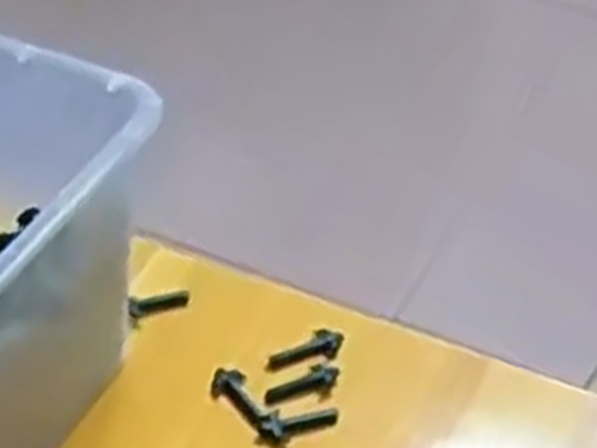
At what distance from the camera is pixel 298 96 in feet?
6.50

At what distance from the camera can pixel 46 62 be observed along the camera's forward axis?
527mm

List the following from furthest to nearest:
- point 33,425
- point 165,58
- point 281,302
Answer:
point 165,58 → point 281,302 → point 33,425

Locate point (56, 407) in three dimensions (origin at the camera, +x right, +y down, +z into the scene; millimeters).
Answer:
(-107, 81, 560)

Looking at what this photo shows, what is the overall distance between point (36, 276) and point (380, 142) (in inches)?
61.54

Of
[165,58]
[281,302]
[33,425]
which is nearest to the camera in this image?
[33,425]

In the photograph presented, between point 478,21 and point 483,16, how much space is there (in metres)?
0.01

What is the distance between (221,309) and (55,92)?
0.472 ft

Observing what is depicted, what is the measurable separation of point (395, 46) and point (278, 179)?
346 mm

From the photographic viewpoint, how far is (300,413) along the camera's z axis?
1.842ft

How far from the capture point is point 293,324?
0.60 meters

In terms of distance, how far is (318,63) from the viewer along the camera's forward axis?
1.94 meters

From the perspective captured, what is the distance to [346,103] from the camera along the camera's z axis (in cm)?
200.8

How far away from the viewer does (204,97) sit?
6.512 feet

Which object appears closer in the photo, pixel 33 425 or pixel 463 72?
pixel 33 425

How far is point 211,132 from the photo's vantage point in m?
2.03

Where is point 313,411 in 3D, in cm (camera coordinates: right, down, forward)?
(0.7, 8.3, 56.0)

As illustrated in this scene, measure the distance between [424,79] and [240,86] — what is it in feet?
0.94

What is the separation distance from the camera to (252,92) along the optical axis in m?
1.98

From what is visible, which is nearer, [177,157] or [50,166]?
[50,166]

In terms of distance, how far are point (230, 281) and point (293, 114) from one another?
4.623 ft

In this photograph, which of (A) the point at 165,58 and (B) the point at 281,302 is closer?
(B) the point at 281,302

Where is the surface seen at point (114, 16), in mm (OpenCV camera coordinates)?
(-273, -309, 1895)
